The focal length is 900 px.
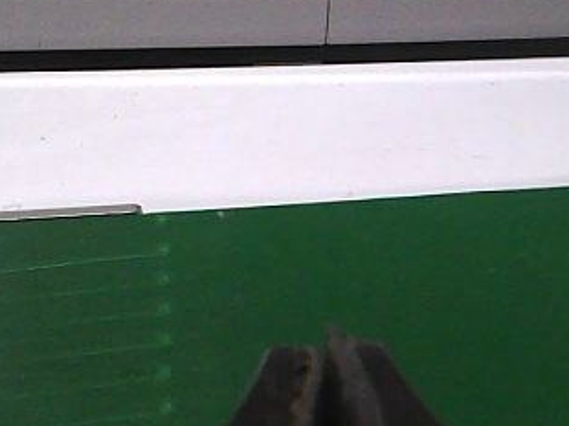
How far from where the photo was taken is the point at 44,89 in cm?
55.2

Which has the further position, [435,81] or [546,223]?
[435,81]

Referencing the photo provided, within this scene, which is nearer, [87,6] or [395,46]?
[87,6]

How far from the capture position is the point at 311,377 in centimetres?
10.7

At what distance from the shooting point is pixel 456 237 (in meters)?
0.382

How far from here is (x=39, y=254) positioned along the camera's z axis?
0.373m

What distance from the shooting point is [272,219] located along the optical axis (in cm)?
38.8

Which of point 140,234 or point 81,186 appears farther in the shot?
point 81,186

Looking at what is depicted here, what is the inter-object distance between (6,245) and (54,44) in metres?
0.220

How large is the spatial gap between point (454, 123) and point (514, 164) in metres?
0.046

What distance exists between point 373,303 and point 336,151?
0.578 ft

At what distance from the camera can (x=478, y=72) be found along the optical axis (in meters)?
0.572

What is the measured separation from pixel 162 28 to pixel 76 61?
60mm

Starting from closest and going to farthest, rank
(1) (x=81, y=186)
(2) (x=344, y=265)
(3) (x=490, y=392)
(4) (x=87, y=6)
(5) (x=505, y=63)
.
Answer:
(3) (x=490, y=392)
(2) (x=344, y=265)
(1) (x=81, y=186)
(4) (x=87, y=6)
(5) (x=505, y=63)

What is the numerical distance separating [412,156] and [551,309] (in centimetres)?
17.8

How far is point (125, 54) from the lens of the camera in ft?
1.882

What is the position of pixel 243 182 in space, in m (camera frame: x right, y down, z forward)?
(-0.023, -0.017, 0.501)

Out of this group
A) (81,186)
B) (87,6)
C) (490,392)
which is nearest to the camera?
(490,392)

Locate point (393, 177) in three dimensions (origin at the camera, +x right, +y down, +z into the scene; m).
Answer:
(0.062, -0.020, 0.505)

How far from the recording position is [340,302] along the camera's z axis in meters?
0.358

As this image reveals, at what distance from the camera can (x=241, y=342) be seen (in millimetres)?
345

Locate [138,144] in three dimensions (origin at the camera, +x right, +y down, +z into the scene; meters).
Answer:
(-0.084, -0.040, 0.520)

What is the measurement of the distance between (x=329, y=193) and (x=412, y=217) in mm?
112
